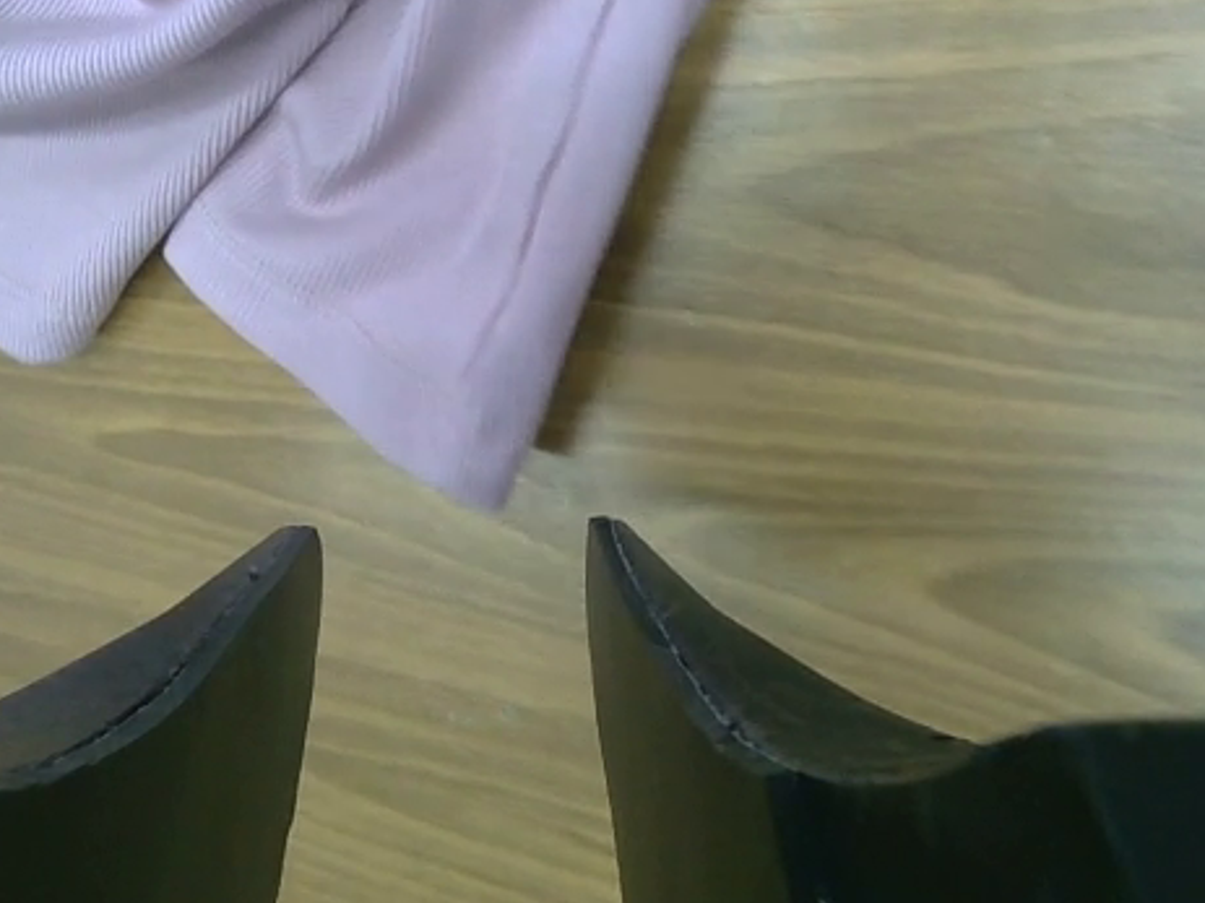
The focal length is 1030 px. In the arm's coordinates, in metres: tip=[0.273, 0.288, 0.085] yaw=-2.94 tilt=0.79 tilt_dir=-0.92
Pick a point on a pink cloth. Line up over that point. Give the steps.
Pink cloth: at (321, 42)
Going straight down, the gripper lands at: (581, 463)
Offset right in the picture ≈ -0.050 m
Offset up in the picture ≈ 0.082 m
Picture right, in the arm's axes = (cos(yaw), sin(yaw)) = (cos(-2.94), sin(-2.94)) = (-0.980, -0.200)
Picture up, in the arm's axes = (-sin(yaw), cos(yaw)) = (0.200, -0.980)
Move = offset right × picture right + offset up × picture up = -0.050 × (-0.980, -0.200) + 0.082 × (0.200, -0.980) = (0.065, -0.070) m
New position = tip + move = (0.273, 0.288) + (0.065, -0.070) = (0.338, 0.218) m
Length of the move = √(0.065² + (-0.070)²) = 0.096 m
Lined up already (within 0.02 m)? 0.096 ≥ 0.02, so no
